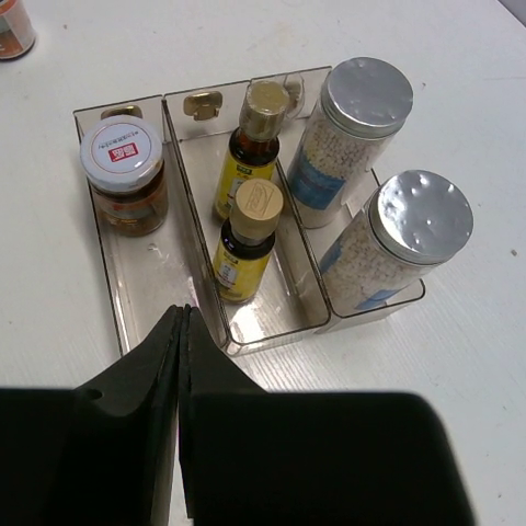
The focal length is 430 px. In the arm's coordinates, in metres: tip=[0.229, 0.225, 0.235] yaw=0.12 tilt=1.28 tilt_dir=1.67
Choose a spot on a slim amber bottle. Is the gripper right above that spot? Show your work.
Slim amber bottle: pixel (253, 145)
Going straight down, the gripper lands at: (180, 392)
Error right in the picture ~ 0.045 m
Error up in the picture ~ 0.151 m
Picture right, in the arm's axes = (cos(yaw), sin(yaw)) = (cos(0.12), sin(0.12)) = (0.993, 0.120)
Picture up, in the arm's axes = (-sin(yaw), cos(yaw)) = (-0.120, 0.993)
Move = error right * picture right + error up * picture up = 0.045 * (0.993, 0.120) + 0.151 * (-0.120, 0.993) = (0.027, 0.155) m
New position = tip + move = (0.229, 0.225) + (0.027, 0.155) = (0.256, 0.380) m
Length of the move = sqrt(0.027**2 + 0.155**2) = 0.157 m
Lined up (within 0.02 m)? 0.157 >= 0.02, so no
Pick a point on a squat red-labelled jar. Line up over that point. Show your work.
Squat red-labelled jar: pixel (122, 148)
Going straight down, the gripper lands at: (180, 392)
Error right in the picture ~ -0.048 m
Error up in the picture ~ 0.162 m
Picture right, in the arm's axes = (cos(yaw), sin(yaw)) = (cos(0.12), sin(0.12)) = (0.993, 0.120)
Picture up, in the arm's axes = (-sin(yaw), cos(yaw)) = (-0.120, 0.993)
Move = error right * picture right + error up * picture up = -0.048 * (0.993, 0.120) + 0.162 * (-0.120, 0.993) = (-0.067, 0.155) m
New position = tip + move = (0.229, 0.225) + (-0.067, 0.155) = (0.162, 0.380) m
Length of the move = sqrt((-0.067)**2 + 0.155**2) = 0.169 m
Lined up before moving (within 0.02 m)? 0.169 >= 0.02, so no
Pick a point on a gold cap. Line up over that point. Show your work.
Gold cap: pixel (265, 103)
Going straight down, the gripper lands at: (180, 392)
Error right in the picture ~ 0.048 m
Error up in the picture ~ 0.157 m
Picture right, in the arm's axes = (cos(yaw), sin(yaw)) = (cos(0.12), sin(0.12)) = (0.993, 0.120)
Picture up, in the arm's axes = (-sin(yaw), cos(yaw)) = (-0.120, 0.993)
Move = error right * picture right + error up * picture up = 0.048 * (0.993, 0.120) + 0.157 * (-0.120, 0.993) = (0.029, 0.162) m
New position = tip + move = (0.229, 0.225) + (0.029, 0.162) = (0.258, 0.387) m
Length of the move = sqrt(0.029**2 + 0.162**2) = 0.165 m
Lined up before moving (within 0.02 m)? 0.165 >= 0.02, so no
